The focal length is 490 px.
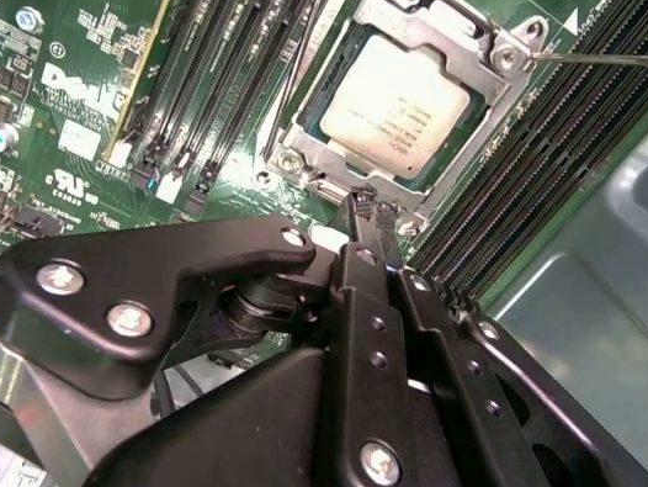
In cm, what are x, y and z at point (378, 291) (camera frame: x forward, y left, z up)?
(11.3, -1.3, -1.1)

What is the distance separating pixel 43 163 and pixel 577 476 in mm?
197

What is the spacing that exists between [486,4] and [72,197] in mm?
169

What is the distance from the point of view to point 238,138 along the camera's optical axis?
0.18 metres

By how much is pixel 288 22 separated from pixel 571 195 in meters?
0.13

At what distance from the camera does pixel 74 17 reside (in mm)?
161

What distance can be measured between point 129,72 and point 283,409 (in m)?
0.14

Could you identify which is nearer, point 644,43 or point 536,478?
point 536,478

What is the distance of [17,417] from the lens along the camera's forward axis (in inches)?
2.75

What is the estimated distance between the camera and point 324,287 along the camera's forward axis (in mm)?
115

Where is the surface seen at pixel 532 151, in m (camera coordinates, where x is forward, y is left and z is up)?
(0.184, -0.079, 0.035)

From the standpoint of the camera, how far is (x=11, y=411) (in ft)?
0.24

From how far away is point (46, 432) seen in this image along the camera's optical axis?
6.5cm

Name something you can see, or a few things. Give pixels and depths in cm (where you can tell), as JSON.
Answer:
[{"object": "cpu cover", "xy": [431, 37], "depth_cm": 15.9}, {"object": "thin wire locking lever", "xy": [630, 61]}]

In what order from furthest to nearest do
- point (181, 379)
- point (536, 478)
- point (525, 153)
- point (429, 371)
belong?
point (181, 379) → point (525, 153) → point (429, 371) → point (536, 478)

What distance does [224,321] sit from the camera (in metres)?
0.11

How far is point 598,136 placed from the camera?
18.4 centimetres
